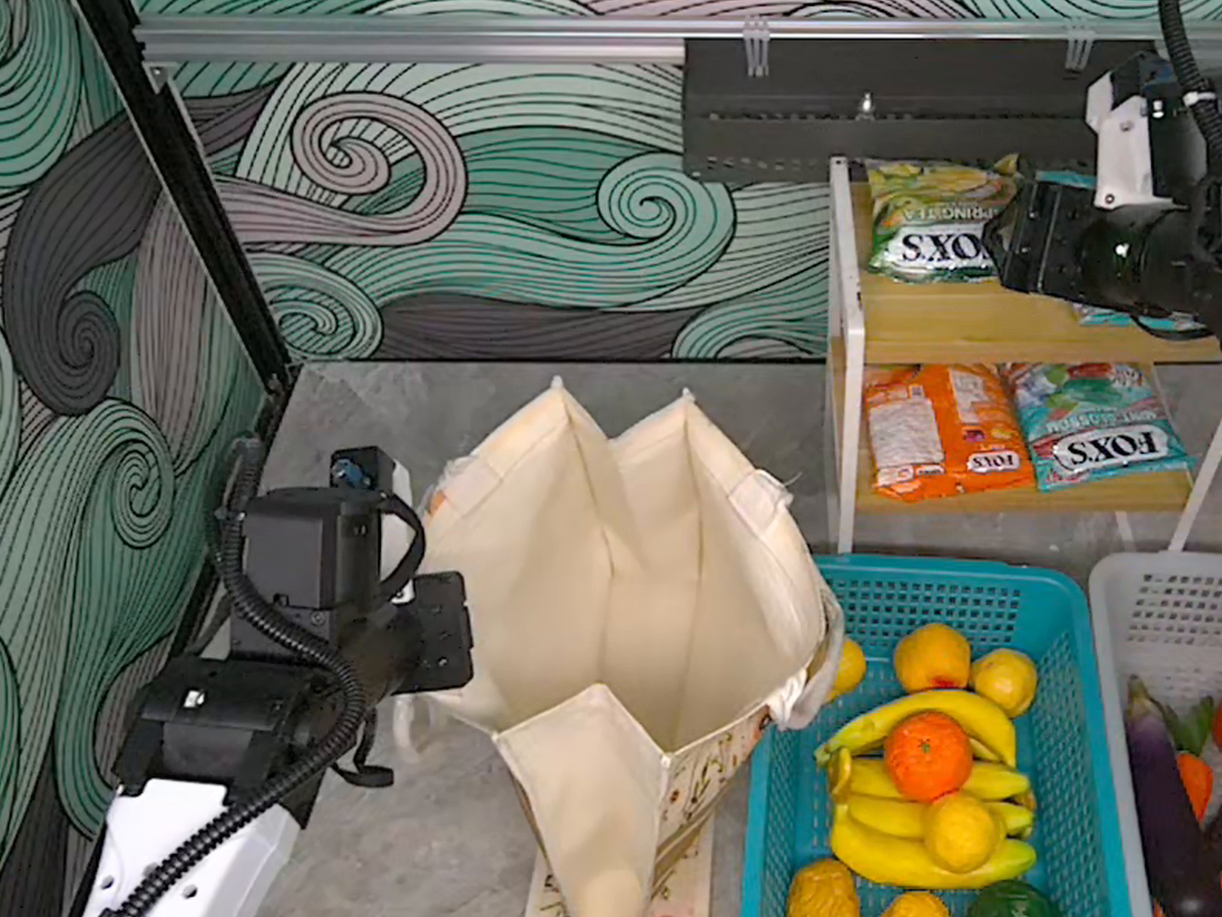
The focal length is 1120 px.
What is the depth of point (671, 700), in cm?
95.2
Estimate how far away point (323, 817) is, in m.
0.912
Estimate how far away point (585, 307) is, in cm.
123.1
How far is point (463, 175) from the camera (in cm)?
109.7
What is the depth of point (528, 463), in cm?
81.8
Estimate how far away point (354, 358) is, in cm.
126.6
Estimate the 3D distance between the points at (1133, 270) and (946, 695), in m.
0.420
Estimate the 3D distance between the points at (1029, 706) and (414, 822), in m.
0.517
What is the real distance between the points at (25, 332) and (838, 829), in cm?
73.0
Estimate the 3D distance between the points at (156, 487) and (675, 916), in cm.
62.5
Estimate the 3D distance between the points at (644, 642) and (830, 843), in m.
0.256
